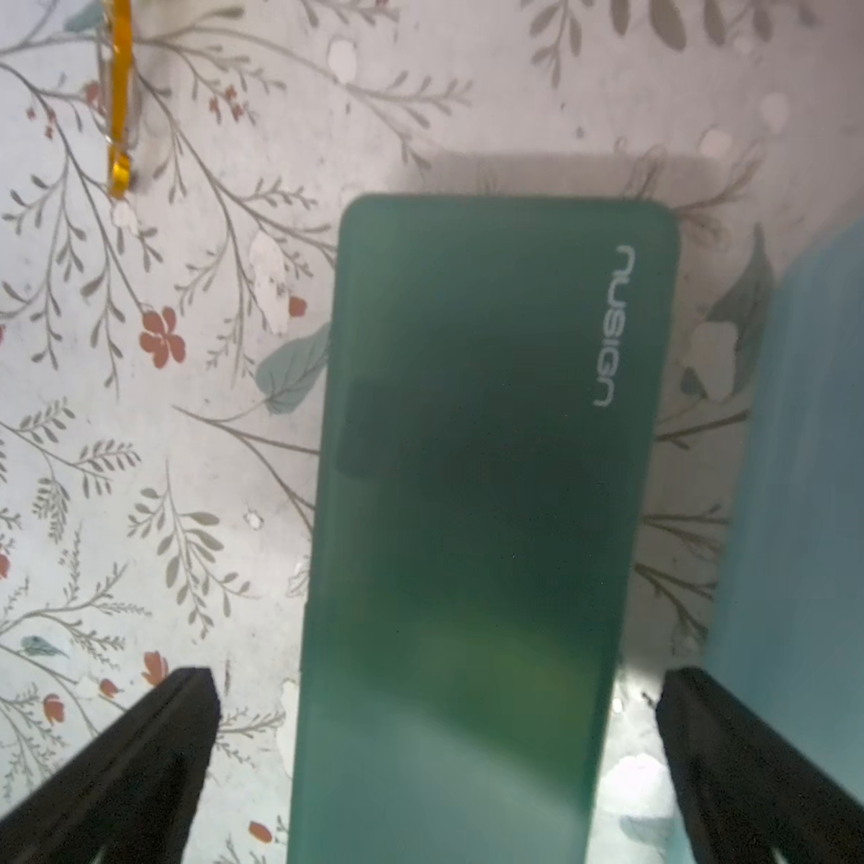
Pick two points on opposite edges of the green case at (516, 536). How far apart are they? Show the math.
Physical span: about 7.3 cm
Edge pixels: (314, 518), (633, 547)
Span in pixels = sqrt((633 - 314)^2 + (547 - 518)^2) = 320 px
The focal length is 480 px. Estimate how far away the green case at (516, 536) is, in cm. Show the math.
Distance = focal length * physical span / span in pixels = 480 * 7.3 / 320 = 10.9 cm
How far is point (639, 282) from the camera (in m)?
0.093
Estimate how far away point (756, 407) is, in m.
0.105
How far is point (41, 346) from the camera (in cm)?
17.2
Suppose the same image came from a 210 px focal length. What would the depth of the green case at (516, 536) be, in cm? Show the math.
Distance = focal length * physical span / span in pixels = 210 * 7.3 / 320 = 4.8 cm
